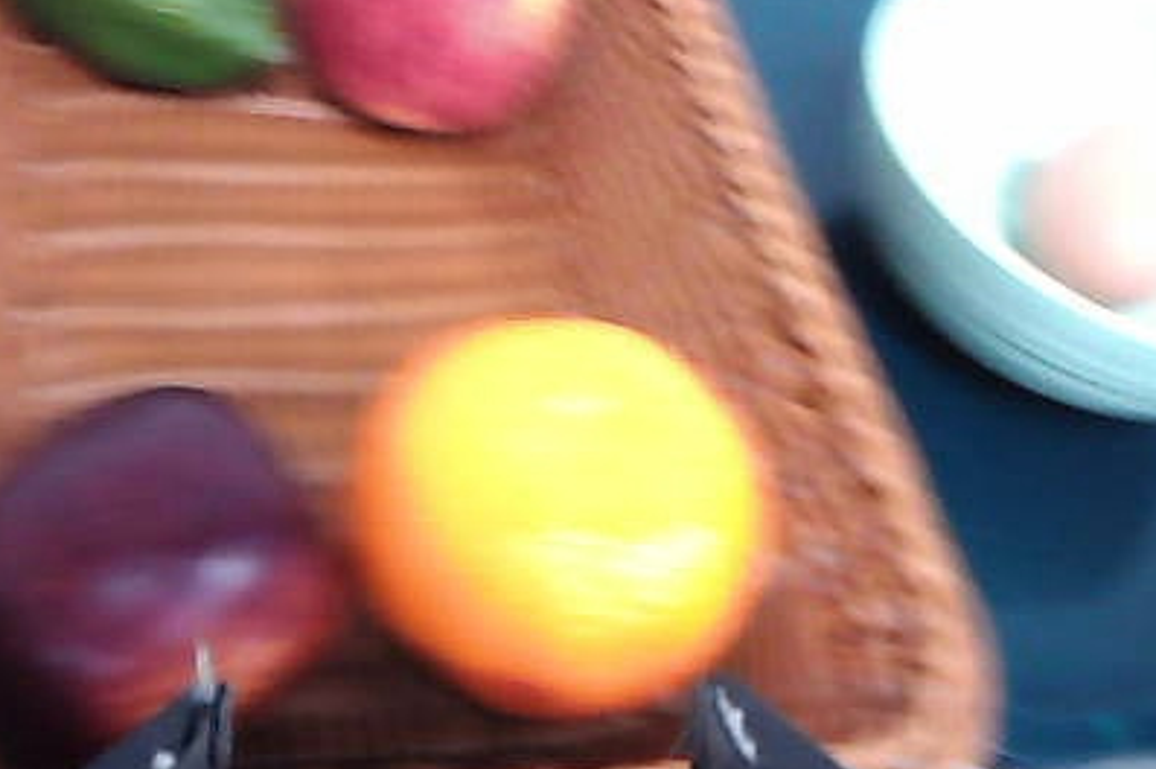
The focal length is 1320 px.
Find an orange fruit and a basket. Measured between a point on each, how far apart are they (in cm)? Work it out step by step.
Orange fruit: pixel (563, 505), depth ≈ 22.2 cm
Basket: pixel (39, 237), depth ≈ 30.8 cm
Offset across the image ≈ 12.9 cm
Depth offset = 30.8 − 22.2 = 8.6 cm
Distance = √(offset across the image² + depth offset²) = √(12.9² + 8.6²) = 15.5 cm
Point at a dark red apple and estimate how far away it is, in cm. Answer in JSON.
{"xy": [149, 537], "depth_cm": 20.7}
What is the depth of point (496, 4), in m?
0.306
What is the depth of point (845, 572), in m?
0.245
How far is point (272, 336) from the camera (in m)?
0.307
